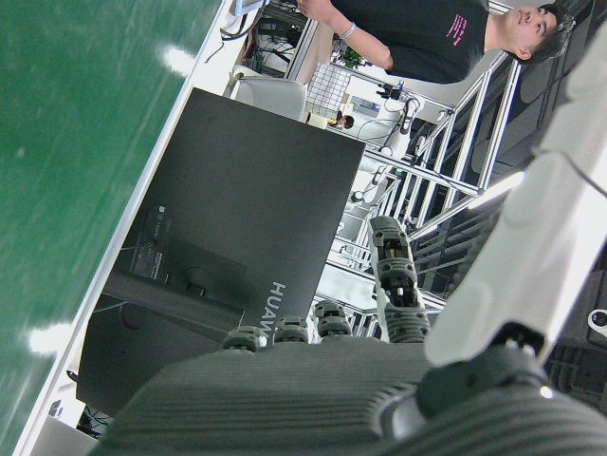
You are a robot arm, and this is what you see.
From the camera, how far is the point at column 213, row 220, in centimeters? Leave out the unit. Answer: 55.5
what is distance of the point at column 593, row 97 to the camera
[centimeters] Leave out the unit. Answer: 7.1
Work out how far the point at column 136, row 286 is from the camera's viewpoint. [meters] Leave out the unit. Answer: 0.489
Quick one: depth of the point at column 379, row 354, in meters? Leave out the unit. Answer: 0.093
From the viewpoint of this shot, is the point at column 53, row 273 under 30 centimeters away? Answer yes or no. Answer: Yes
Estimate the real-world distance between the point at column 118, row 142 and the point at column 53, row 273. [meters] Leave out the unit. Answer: 0.062
